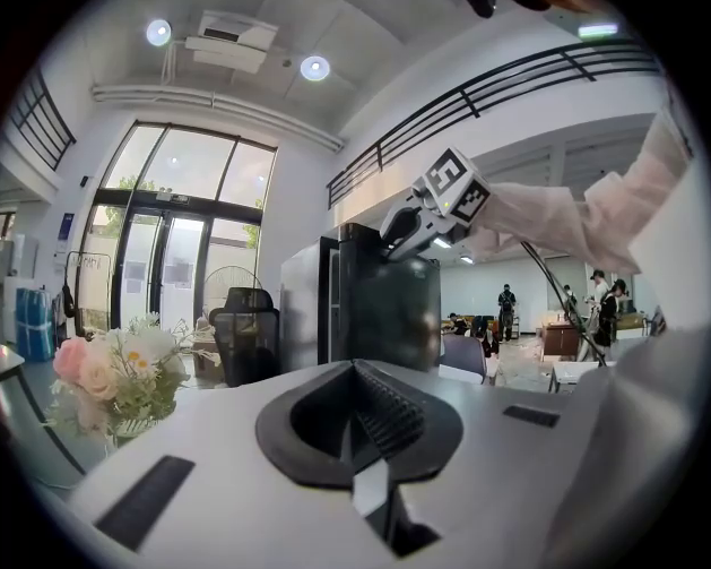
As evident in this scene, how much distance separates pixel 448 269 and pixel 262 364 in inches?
256.41

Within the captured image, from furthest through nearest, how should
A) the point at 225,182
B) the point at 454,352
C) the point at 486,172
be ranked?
the point at 225,182, the point at 486,172, the point at 454,352

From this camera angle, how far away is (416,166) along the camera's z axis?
1.767 m

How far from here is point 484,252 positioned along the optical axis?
24.9 centimetres

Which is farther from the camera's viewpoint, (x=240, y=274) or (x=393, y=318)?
(x=240, y=274)

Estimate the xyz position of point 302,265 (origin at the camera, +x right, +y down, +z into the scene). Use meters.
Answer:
(-0.132, -0.048, 0.410)

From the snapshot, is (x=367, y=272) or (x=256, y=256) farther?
(x=256, y=256)

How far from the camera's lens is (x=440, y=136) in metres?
1.535

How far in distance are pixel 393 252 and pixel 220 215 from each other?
358.6 cm

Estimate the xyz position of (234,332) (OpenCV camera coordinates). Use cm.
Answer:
(-77.9, 31.3, 94.8)

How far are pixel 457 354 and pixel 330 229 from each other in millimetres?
2961

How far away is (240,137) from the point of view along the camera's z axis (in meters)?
2.620

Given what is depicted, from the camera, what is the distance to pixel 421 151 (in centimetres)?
174.7

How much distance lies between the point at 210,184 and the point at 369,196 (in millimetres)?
3027

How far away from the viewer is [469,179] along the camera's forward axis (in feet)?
0.523

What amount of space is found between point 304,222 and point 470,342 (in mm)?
3482

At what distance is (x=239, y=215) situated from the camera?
2.723 meters

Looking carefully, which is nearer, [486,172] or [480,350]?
[480,350]

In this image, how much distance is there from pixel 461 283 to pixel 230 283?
669.1 cm

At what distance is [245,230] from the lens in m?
2.867

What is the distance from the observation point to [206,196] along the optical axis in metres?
2.326

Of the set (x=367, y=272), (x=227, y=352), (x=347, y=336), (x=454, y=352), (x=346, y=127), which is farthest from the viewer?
(x=346, y=127)

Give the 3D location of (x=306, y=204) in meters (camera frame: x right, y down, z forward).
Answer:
(-1.063, -1.759, 3.437)
